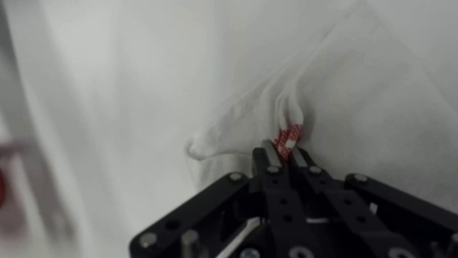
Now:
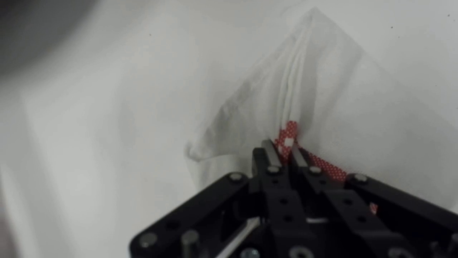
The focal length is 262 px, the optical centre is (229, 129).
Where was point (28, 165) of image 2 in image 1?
[52, 79]
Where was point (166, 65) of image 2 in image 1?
out of view
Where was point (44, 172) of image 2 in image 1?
[70, 89]
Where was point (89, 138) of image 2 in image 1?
[117, 49]
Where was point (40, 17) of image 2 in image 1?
out of view
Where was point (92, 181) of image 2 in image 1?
[124, 102]
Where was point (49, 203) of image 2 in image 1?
[79, 124]
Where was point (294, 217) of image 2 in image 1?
on the gripper
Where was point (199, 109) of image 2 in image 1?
[253, 13]
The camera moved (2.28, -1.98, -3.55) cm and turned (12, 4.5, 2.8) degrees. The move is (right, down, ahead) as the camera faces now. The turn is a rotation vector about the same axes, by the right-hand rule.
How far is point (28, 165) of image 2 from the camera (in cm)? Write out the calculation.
In image 1: (52, 79)
Lens distortion: small
With the camera's turn undone = (52, 79) rotated by (-12, -4.5, -2.8) degrees = (22, 143)
Parallax in y = 143 − 165 = -22 px
Pixels from centre = 143 − 129 = 14 px
Depth = (focal length × move down − pixels from centre × move ahead) ÷ parallax = (262 × (-1.98) − 14 × (-3.55)) ÷ (-22) = (-518.76 − (-49.7)) ÷ (-22) = -469.06 ÷ (-22) = 21.3 cm
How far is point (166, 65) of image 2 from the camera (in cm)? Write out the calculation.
In image 1: out of view, so can't triangulate
Depth ≈ 20.1 cm
